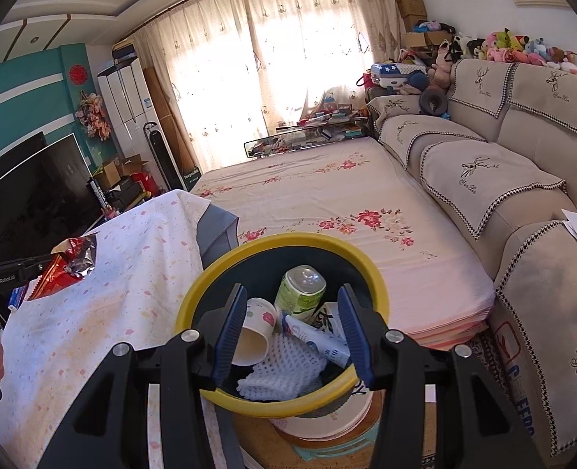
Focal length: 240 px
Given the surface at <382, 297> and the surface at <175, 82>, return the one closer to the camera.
The surface at <382, 297>.
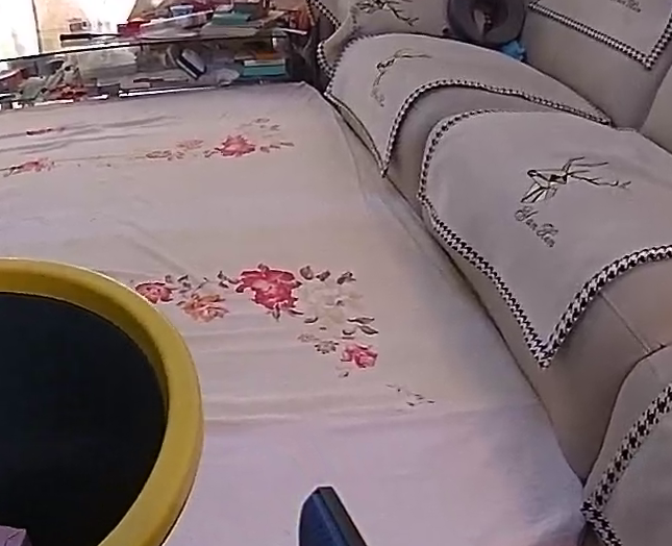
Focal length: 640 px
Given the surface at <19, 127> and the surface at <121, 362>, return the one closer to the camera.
The surface at <121, 362>.
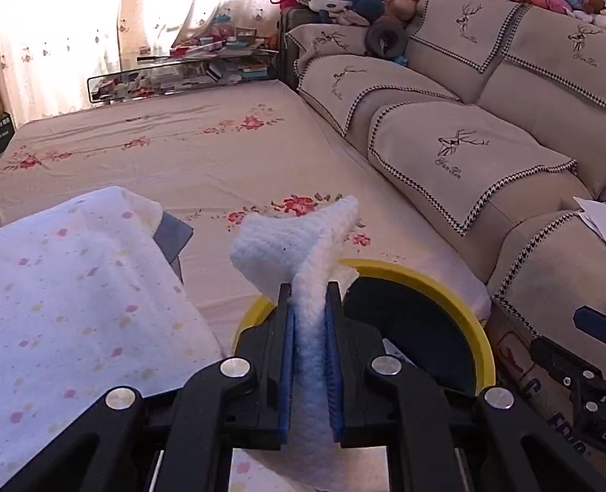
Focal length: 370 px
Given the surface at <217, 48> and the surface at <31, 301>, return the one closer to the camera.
The surface at <31, 301>.
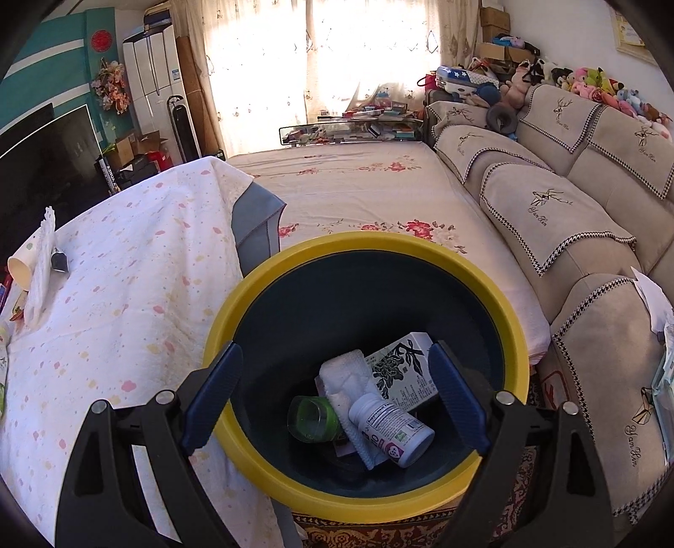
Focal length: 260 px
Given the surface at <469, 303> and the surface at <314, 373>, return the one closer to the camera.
The surface at <469, 303>.
